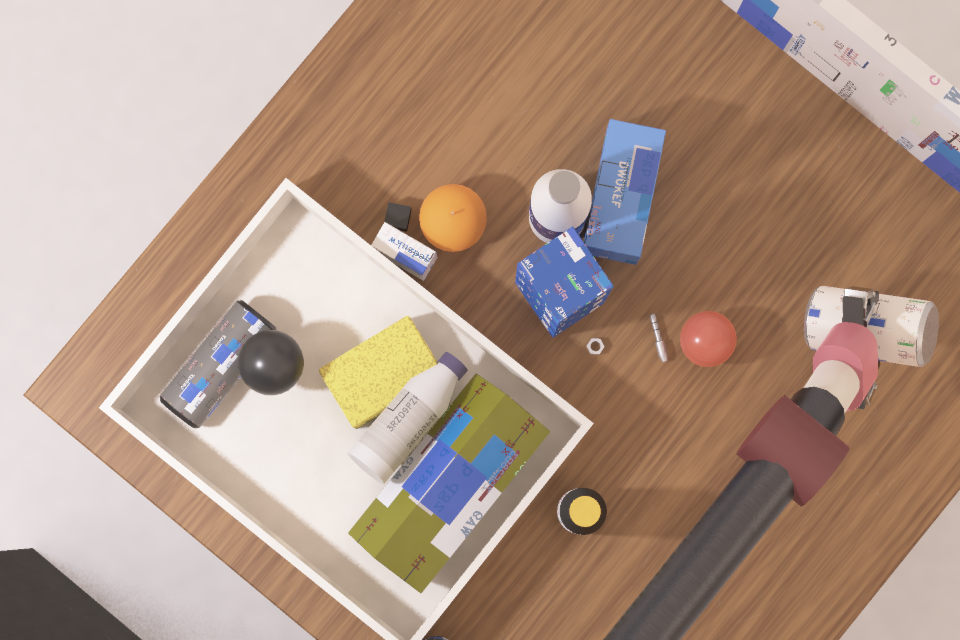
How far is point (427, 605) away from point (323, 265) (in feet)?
1.21

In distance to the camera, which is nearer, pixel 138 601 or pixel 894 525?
pixel 894 525

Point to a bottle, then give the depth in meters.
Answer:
(559, 204), 2.253 meters

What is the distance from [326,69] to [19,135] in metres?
1.01

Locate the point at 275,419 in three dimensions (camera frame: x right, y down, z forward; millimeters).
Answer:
(-213, 104, 2440)

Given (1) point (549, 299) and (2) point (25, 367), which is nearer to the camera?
(1) point (549, 299)

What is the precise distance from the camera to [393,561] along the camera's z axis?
234.1cm

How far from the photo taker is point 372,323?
8.032 ft

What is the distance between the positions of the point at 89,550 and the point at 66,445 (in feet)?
0.50

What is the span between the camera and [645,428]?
8.011ft

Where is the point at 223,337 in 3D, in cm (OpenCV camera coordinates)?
(-26.2, 1.8, 239.6)

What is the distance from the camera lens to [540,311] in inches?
93.42

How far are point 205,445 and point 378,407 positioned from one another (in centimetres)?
19.0

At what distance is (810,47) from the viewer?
7.828ft

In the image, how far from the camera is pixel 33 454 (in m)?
3.32

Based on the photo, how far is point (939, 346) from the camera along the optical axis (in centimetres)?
244.8

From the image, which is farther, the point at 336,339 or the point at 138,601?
the point at 138,601

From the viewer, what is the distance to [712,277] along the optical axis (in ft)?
8.05
